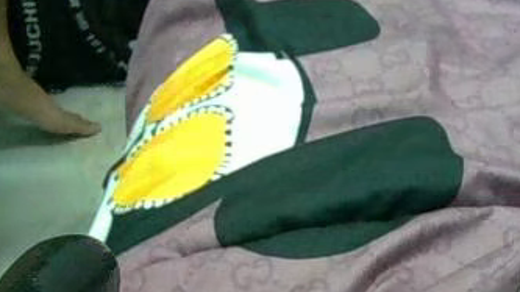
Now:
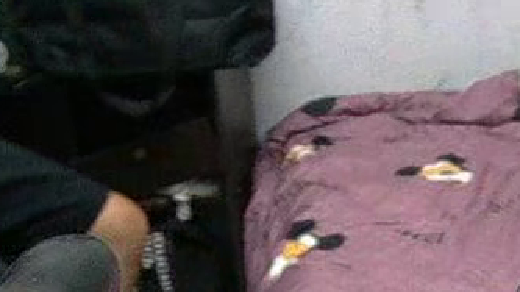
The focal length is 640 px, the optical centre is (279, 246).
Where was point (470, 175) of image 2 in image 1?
out of view
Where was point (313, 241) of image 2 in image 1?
out of view
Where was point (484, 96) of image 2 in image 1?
out of view
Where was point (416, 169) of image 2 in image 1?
out of view
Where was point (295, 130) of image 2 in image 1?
out of view
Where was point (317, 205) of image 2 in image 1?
out of view
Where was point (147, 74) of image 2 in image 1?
out of view
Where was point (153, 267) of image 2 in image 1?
out of view
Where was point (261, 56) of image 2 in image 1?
out of view
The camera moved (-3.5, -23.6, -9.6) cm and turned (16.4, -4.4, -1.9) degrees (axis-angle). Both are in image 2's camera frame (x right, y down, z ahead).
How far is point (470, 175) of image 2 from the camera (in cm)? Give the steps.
In image 1: out of view, so can't triangulate
Depth by eye ~ 107.1 cm
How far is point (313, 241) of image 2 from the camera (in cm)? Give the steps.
In image 1: out of view, so can't triangulate
Depth by eye ~ 94.4 cm
